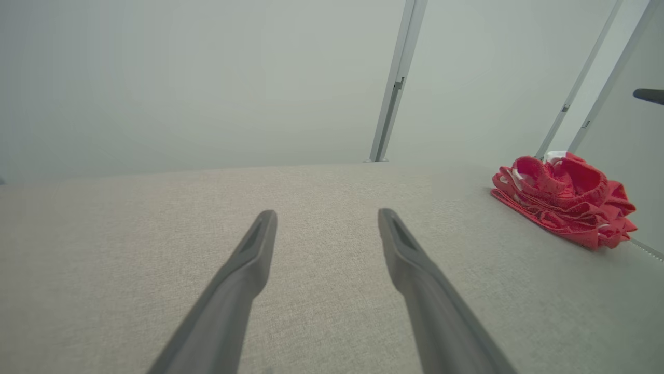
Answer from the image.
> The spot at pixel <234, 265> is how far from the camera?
around 7.4 centimetres
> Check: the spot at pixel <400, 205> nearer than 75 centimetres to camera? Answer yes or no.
yes
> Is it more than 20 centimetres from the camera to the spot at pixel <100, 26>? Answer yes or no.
yes
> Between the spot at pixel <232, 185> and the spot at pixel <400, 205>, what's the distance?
around 22.4 centimetres
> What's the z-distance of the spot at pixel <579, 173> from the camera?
around 36.2 centimetres
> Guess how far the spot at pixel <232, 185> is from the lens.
around 34.1 centimetres
